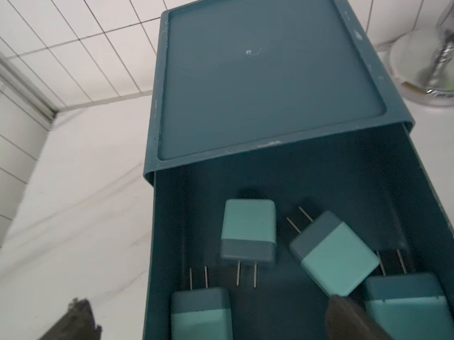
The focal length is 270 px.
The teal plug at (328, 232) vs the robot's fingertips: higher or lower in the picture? higher
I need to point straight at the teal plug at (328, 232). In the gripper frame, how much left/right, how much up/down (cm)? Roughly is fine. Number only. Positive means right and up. 10, -6
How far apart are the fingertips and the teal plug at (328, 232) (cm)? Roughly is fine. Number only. 15
